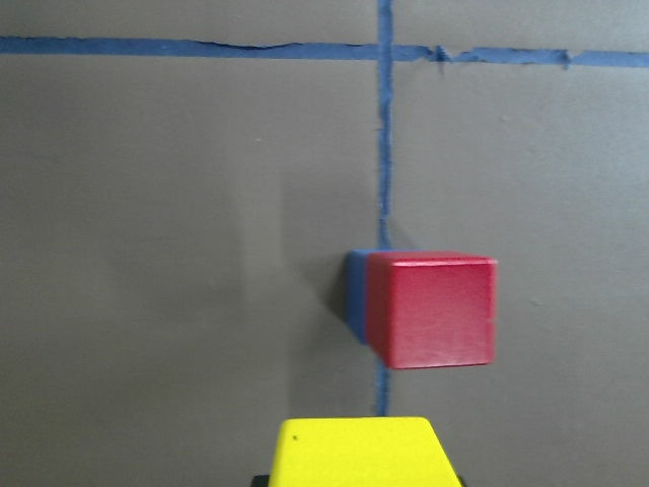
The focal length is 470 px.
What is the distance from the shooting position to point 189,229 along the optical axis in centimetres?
29.2

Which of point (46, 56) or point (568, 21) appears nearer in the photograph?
point (46, 56)

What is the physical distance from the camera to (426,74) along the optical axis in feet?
1.00

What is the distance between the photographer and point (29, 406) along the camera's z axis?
28.5 cm

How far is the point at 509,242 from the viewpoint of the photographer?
0.32 meters

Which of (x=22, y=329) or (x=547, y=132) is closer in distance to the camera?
(x=22, y=329)

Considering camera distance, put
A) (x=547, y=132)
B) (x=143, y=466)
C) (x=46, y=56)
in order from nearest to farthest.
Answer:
(x=46, y=56)
(x=143, y=466)
(x=547, y=132)

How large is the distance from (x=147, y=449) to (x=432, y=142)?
267 millimetres

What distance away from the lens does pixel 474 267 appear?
21.3 centimetres

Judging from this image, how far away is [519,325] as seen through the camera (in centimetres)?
32.4

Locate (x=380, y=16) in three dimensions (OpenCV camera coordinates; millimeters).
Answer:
(35, -145, 299)

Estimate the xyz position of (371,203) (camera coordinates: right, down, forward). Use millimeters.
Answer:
(30, -28, 306)

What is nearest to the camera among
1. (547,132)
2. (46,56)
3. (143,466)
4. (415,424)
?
(415,424)

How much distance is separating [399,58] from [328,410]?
23.3 centimetres

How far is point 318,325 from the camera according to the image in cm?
30.6

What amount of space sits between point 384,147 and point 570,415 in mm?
230

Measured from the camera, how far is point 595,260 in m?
0.33

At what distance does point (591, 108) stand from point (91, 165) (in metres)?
0.33

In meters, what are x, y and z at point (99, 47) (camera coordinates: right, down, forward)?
(-0.133, -0.117, 0.277)

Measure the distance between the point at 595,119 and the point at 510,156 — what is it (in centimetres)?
6.7

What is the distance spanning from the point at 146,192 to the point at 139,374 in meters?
0.11

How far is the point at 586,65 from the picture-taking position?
319mm
